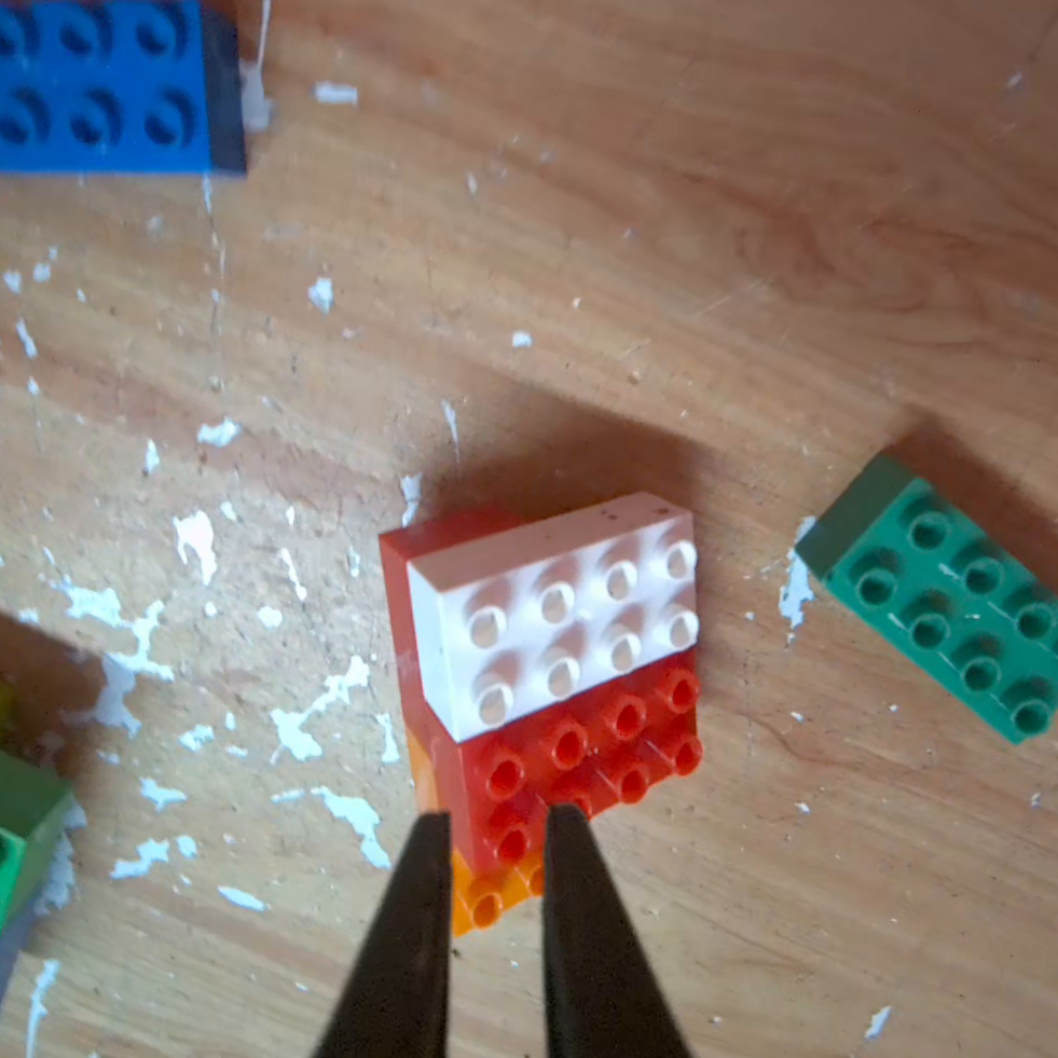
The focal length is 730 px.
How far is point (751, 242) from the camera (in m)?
0.174
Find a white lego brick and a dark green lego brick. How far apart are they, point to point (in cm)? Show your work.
White lego brick: pixel (555, 603), depth: about 15.2 cm
Dark green lego brick: pixel (901, 558), depth: about 16.9 cm
Offset across the image: about 8.2 cm
Depth offset = 16.9 - 15.2 = 1.7 cm
Total distance = sqrt(offset across the image^2 + depth offset^2) = sqrt(8.2^2 + 1.7^2) = 8.4 cm
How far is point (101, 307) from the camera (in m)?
0.189
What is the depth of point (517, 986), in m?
0.225
